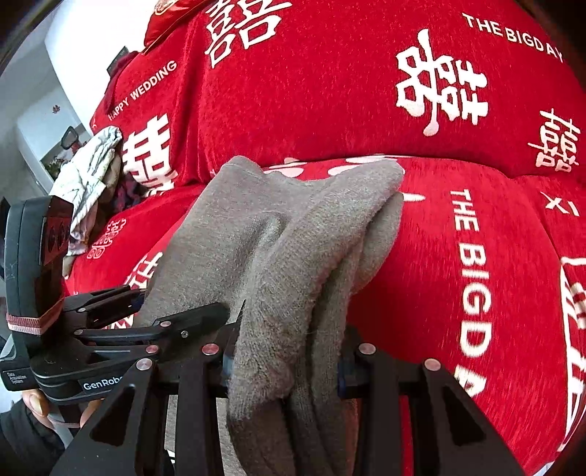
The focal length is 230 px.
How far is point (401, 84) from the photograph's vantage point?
0.272 meters

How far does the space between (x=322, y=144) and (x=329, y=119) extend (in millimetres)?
59

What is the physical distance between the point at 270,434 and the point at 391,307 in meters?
0.154

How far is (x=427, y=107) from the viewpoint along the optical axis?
27.5 centimetres

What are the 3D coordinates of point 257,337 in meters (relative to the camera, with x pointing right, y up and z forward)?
(-0.011, -0.031, 0.076)

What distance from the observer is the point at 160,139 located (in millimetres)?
577

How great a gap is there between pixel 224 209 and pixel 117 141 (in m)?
0.903

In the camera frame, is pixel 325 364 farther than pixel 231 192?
No

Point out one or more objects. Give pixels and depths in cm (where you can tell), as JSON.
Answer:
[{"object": "white wall", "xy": [33, 110]}, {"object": "pale crumpled cloth", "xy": [88, 172]}, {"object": "garment", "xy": [293, 234], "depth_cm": 9.4}]

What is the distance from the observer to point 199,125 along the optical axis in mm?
516

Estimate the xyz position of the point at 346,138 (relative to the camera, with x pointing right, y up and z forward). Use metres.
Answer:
(0.115, 0.217, 0.390)

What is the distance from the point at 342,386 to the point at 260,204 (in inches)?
7.14

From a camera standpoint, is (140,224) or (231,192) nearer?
(231,192)

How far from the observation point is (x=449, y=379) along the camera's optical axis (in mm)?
54

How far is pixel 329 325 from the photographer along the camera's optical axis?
86 mm

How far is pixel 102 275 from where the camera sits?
0.444 meters

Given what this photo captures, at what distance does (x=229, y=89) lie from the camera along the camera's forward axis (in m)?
0.404

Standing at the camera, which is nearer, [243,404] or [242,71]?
[243,404]
